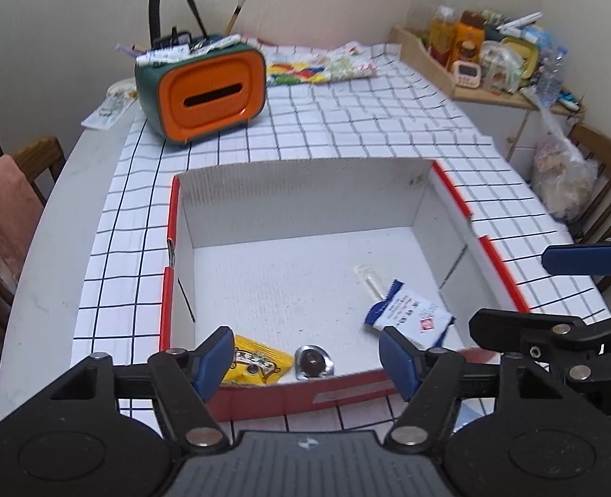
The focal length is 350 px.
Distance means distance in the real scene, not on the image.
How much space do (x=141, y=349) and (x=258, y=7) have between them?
86.3cm

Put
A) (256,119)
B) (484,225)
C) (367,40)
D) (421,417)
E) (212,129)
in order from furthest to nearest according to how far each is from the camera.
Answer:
(367,40)
(256,119)
(212,129)
(484,225)
(421,417)

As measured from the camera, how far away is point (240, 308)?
1.159 feet

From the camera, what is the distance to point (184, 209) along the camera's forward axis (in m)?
0.35

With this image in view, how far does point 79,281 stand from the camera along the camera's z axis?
14.05 inches

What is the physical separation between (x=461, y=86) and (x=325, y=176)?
62.2cm

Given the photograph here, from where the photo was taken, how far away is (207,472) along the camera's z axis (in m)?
0.05

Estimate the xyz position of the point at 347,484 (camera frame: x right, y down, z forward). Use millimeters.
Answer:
(7, 38, 48)

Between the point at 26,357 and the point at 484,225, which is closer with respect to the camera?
the point at 26,357

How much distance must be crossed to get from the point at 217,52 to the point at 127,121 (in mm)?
263

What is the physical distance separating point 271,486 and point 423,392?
0.04m

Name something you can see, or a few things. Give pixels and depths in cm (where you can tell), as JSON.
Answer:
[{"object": "checked tablecloth", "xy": [356, 125], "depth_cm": 60.9}, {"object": "clear stick", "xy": [370, 279]}, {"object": "white box", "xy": [301, 200], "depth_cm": 38.0}, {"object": "silver-wrapped sweet", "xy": [312, 361], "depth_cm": 31.2}, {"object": "blue-and-white packet", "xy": [408, 313], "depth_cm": 32.7}, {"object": "yellow packet", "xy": [258, 363], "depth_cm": 29.0}]

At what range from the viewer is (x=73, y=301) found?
1.108ft

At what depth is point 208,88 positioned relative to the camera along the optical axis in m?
0.48

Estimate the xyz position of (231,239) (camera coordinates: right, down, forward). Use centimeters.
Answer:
(-8.6, -1.1, 40.1)

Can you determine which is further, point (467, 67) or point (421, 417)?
point (467, 67)

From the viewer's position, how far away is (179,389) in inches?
2.97

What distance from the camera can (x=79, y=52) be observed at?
0.69m
